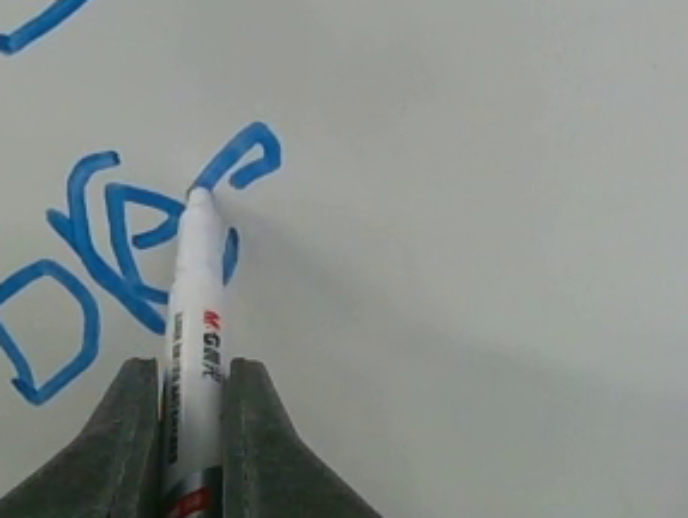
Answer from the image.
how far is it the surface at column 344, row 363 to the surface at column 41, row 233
0.072 metres.
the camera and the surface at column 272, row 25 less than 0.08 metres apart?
No.
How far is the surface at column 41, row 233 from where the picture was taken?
0.191 metres.
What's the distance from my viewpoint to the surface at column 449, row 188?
0.196 metres.
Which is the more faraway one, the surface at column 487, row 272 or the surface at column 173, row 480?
The surface at column 487, row 272.
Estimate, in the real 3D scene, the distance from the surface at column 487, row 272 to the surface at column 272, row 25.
0.070 metres.
